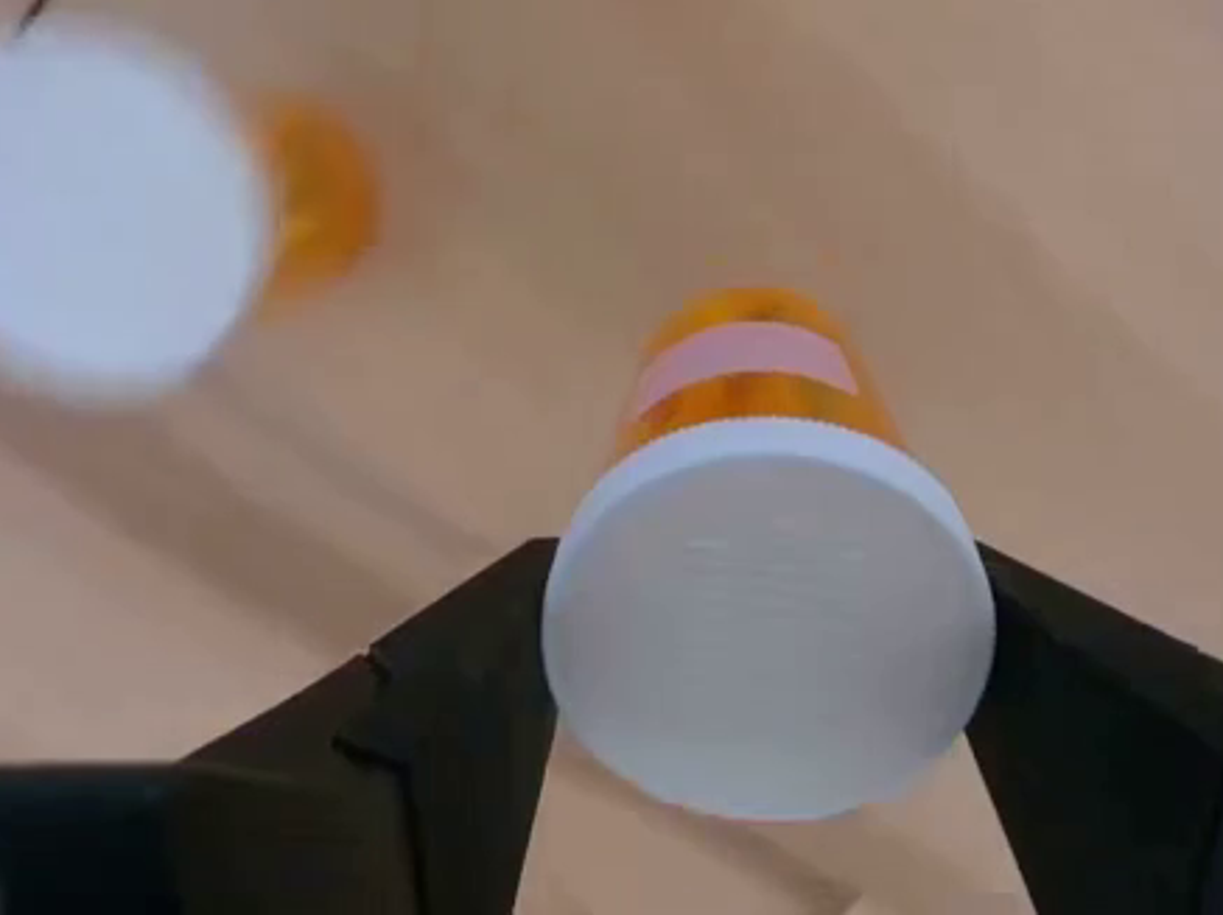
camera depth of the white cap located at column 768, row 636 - 0.087 m
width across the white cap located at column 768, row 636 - 0.044 m
